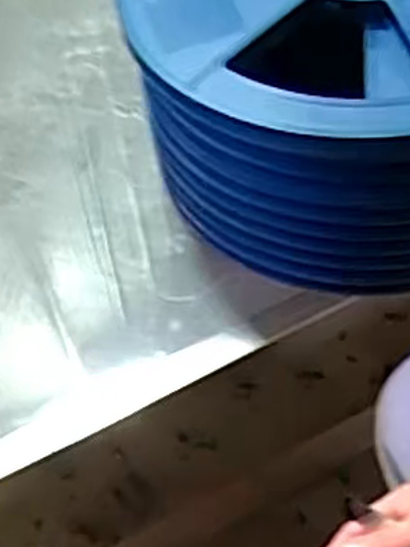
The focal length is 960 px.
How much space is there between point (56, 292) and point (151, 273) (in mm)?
69

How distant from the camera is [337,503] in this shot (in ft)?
3.305

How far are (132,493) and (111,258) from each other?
44.7 centimetres

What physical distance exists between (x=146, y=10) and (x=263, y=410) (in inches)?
23.38

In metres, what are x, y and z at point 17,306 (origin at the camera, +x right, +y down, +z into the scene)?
(-0.132, 0.024, 0.682)

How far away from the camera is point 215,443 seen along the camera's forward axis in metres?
1.097

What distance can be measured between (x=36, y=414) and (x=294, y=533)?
1.518 feet

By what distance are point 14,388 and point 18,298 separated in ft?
0.229

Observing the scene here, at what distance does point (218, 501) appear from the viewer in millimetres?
926

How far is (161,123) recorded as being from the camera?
0.636 meters

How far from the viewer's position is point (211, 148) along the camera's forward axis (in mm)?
605

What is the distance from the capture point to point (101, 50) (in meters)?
0.817

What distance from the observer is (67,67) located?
827mm

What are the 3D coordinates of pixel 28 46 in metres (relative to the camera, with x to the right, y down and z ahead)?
(-0.152, -0.195, 0.850)

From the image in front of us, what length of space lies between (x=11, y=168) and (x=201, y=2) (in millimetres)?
238

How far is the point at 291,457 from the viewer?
36.91 inches

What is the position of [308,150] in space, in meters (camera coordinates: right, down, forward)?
(0.060, -0.071, 0.555)

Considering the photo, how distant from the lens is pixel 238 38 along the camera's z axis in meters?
0.586
